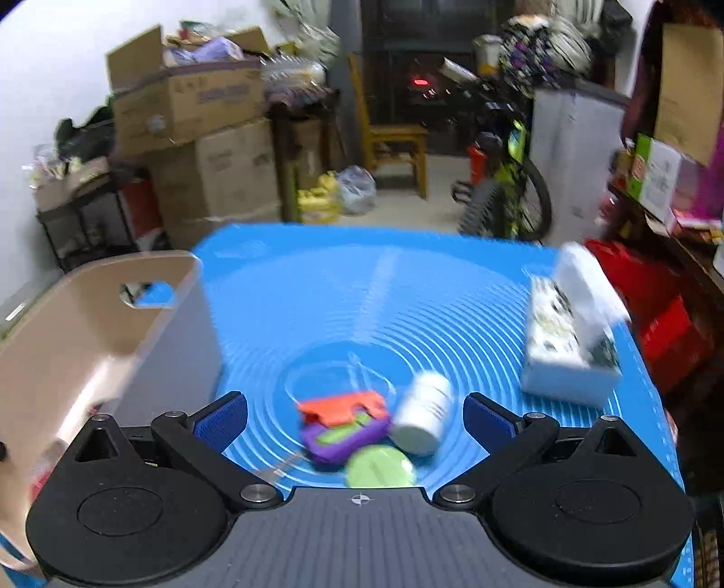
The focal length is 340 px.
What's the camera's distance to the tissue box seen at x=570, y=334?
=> Roughly 10.2 in.
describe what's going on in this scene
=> a gripper with two dark fingers is facing a table with a blue covering, where a few small items sit near a tissue box and a big pale container. behind it is a cluttered room with stacked cardboard boxes, a wooden chair and a bike.
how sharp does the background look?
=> a bit soft and blurry
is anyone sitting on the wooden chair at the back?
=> no, the chair is empty.
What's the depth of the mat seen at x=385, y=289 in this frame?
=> Roughly 16.6 in.
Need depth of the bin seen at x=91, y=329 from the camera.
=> Roughly 12.1 in.
